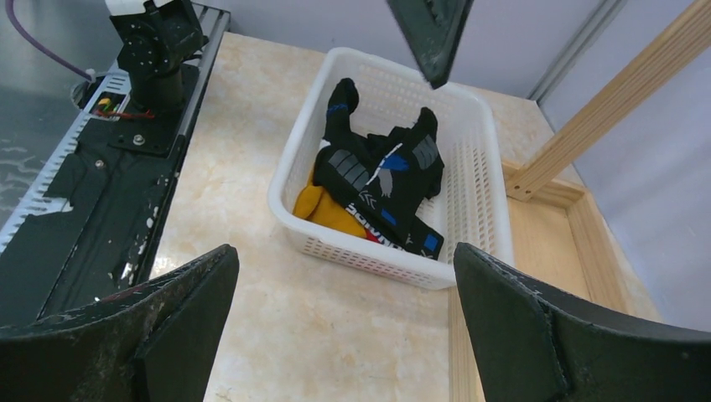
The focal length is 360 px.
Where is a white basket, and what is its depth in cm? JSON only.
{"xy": [465, 213], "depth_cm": 48.2}
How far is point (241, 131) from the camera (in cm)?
53.2
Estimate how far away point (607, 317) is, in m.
0.077
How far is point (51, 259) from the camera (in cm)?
34.8
